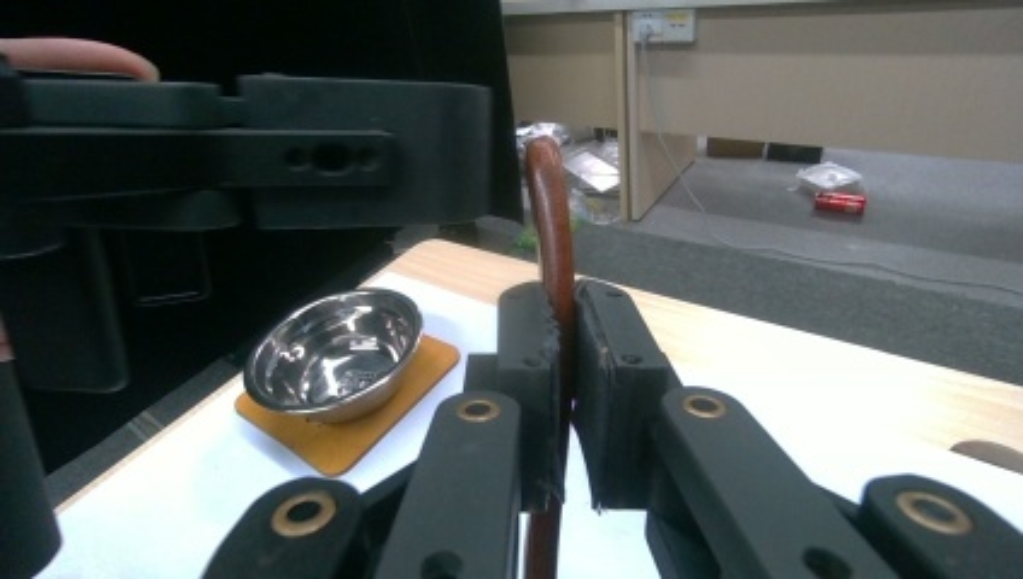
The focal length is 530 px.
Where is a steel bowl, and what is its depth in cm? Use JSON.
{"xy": [324, 367], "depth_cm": 43.4}
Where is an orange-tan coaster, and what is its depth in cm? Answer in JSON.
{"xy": [331, 445], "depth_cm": 37.5}
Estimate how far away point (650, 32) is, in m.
1.45
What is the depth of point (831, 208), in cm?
173.0
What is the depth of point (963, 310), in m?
1.29
